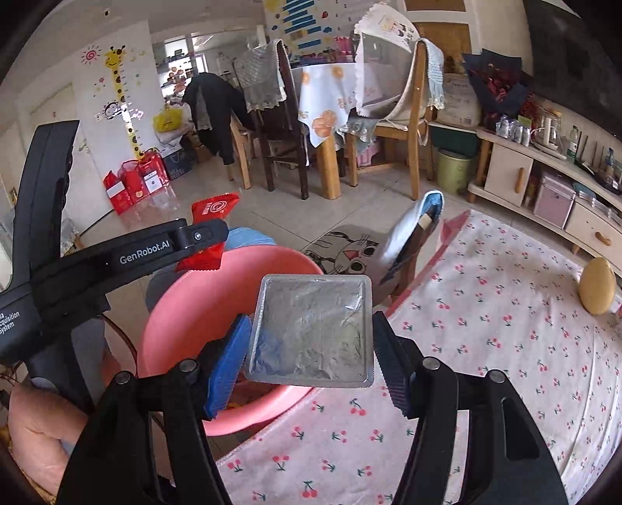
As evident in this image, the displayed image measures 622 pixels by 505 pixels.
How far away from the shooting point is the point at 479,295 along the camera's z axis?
0.797ft

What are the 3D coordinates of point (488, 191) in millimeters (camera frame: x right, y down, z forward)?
(977, -365, 1034)

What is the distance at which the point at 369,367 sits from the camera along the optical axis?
107mm

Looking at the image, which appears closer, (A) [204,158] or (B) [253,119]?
(B) [253,119]

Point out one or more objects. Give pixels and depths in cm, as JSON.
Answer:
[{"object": "cherry-print cloth", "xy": [486, 350], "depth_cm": 19.1}, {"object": "cat-face mat", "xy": [350, 253], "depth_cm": 62.2}]

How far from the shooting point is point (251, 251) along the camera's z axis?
30.0 centimetres

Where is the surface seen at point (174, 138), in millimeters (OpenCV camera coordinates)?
(-1723, -1475, 2354)

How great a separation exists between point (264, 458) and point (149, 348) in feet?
0.538

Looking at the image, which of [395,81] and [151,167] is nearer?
[395,81]

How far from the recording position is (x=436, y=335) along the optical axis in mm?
219

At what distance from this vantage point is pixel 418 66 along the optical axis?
2.484 ft

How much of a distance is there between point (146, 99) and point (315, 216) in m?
2.736

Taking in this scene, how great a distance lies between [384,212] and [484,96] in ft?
2.971

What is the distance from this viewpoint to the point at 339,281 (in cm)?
13.8

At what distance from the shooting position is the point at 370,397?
0.607 feet

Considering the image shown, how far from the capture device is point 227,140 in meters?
1.311

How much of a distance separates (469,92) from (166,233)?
1.550 m

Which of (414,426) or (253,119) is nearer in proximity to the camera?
(414,426)
